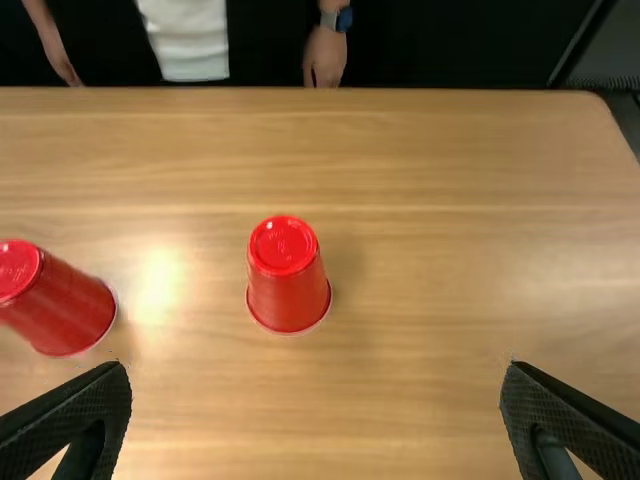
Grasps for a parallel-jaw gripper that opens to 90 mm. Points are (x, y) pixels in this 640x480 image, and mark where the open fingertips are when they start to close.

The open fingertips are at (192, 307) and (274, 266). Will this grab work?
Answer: No

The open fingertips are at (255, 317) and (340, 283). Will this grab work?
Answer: No

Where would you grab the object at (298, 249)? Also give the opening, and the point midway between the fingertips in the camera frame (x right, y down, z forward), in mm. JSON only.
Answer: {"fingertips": [[238, 278], [330, 264]], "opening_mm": 87, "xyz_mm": [-27, 28, 365]}

